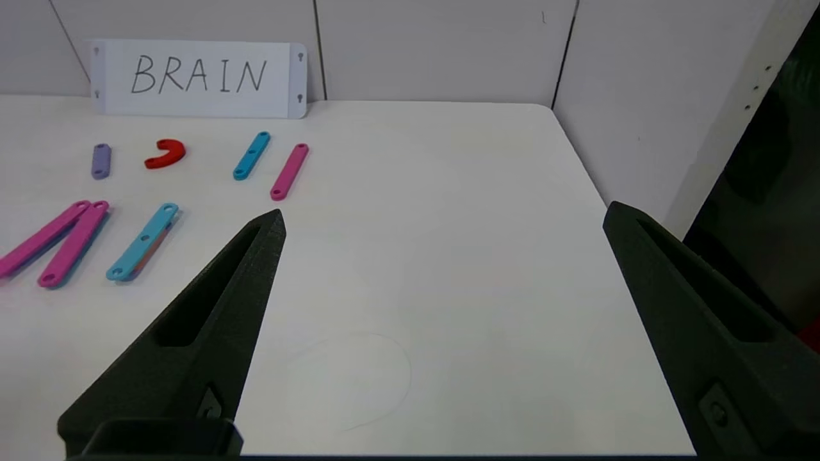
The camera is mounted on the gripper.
Which of the blue strip at column 141, row 245 or the white card is the shorter distance from the camera? -> blue strip
is the white card over 20 centimeters wide
True or false? -> False.
Looking at this picture, how long is the white card, in cm? -> 34.6
